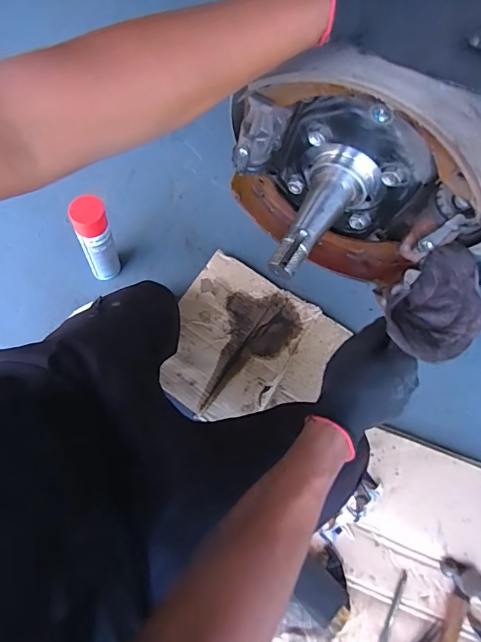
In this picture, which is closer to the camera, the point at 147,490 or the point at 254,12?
the point at 254,12

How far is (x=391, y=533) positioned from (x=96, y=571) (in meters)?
0.586

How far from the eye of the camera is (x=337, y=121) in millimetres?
401

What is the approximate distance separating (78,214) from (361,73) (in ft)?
1.869

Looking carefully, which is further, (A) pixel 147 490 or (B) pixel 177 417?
(B) pixel 177 417

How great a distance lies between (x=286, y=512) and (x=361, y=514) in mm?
510

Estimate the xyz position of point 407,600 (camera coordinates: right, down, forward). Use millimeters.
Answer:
(264, 454, 834)

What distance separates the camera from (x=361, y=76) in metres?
0.326

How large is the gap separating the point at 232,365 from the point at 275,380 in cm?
9.2

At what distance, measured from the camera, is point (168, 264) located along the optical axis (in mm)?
1062

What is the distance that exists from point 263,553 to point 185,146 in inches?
35.88

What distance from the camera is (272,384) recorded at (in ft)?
2.957

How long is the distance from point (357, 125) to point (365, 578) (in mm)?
755

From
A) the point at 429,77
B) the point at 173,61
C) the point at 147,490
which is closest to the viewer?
the point at 173,61

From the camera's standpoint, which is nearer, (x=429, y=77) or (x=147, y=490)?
(x=429, y=77)

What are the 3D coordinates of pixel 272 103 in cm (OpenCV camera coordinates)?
(2.8, -21.4, 41.2)

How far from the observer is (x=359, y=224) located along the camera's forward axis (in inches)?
19.72

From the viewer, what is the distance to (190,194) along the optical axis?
1.067 meters

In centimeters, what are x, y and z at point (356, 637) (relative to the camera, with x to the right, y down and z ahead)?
(17.5, 50.5, 81.1)

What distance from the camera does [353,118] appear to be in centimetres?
39.0

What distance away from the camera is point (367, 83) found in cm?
32.5

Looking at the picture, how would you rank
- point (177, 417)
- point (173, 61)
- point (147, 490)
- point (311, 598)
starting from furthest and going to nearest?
point (311, 598), point (177, 417), point (147, 490), point (173, 61)

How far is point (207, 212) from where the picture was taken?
1091mm
